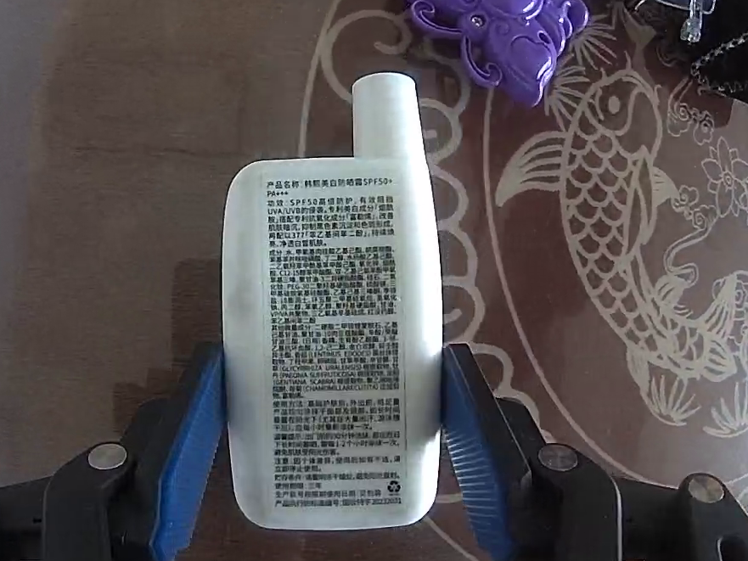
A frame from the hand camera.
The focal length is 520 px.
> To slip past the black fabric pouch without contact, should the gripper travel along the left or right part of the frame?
left
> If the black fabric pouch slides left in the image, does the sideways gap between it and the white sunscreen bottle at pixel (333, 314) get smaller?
yes
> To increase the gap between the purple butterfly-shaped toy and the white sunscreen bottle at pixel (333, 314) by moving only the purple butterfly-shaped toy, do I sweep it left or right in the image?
right
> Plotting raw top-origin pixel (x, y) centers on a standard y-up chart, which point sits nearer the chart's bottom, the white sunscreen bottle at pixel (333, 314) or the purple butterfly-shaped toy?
the purple butterfly-shaped toy
